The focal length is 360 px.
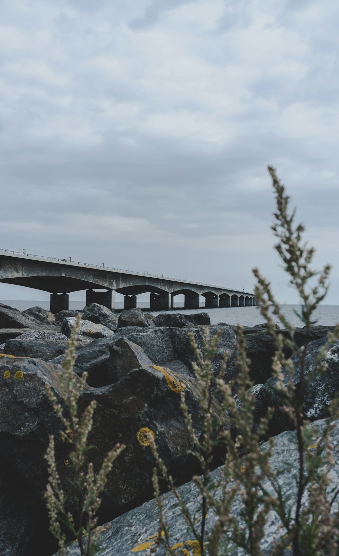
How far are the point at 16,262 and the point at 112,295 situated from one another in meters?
18.8

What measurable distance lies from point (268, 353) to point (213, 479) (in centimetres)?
525

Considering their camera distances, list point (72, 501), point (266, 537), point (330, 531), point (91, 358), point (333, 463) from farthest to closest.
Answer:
point (91, 358) → point (72, 501) → point (266, 537) → point (333, 463) → point (330, 531)

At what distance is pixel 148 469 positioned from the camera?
4145mm

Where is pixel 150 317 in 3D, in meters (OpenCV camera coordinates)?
(-1.29, 2.59, 24.11)

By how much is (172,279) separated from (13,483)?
69172mm

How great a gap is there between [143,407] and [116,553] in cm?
155

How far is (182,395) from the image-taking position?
2291 mm

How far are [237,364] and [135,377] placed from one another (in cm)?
288

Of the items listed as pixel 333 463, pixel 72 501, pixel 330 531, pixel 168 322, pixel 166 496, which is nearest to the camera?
pixel 330 531

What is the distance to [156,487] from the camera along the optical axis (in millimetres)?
2262

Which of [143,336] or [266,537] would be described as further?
[143,336]

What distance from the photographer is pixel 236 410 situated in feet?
5.87

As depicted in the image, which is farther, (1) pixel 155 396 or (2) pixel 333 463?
(1) pixel 155 396

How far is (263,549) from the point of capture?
88.4 inches

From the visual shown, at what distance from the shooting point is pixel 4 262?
4162 centimetres

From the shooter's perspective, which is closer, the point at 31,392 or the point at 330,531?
the point at 330,531

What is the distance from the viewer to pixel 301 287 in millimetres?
1628

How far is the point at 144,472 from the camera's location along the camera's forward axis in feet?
13.5

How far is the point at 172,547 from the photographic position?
257 centimetres

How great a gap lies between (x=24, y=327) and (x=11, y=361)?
477 inches

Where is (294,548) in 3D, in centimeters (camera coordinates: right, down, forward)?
(59, 128, 172)

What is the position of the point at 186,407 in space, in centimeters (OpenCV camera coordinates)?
(11, 80, 224)
